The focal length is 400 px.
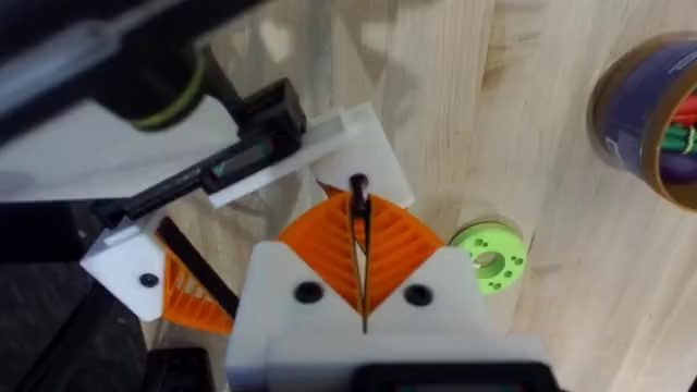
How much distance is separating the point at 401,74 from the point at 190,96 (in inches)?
12.18

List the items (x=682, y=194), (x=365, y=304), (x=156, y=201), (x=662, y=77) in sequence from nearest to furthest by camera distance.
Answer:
(x=365, y=304) < (x=156, y=201) < (x=662, y=77) < (x=682, y=194)

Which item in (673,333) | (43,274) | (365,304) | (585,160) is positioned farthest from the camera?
(43,274)

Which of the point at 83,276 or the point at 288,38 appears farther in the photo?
the point at 83,276

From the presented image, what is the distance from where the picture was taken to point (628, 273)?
48.9 cm

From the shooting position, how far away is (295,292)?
140mm

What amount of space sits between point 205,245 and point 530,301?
39.2 cm

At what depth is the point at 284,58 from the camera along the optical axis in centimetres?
34.3

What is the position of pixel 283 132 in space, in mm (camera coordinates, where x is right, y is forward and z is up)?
(-31, 174, 25)

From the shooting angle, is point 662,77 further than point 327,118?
Yes

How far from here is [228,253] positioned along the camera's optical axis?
1.397ft

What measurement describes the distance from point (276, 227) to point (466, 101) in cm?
22.8

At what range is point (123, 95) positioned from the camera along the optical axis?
62mm

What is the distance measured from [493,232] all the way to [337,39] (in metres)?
0.250

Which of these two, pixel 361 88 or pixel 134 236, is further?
pixel 361 88

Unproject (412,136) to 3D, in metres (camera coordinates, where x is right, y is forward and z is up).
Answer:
(0.056, 0.385, 0.052)

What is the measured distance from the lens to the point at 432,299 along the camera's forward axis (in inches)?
5.40

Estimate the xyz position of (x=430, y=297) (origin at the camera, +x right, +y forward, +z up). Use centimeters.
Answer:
(2.7, 13.9, -3.7)

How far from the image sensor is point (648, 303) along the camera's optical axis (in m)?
0.515

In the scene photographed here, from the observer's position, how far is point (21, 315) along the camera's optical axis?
1.566m

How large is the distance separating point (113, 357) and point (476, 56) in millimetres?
1936

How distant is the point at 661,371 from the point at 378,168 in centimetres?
64.4

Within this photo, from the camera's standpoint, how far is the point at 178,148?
0.493ft
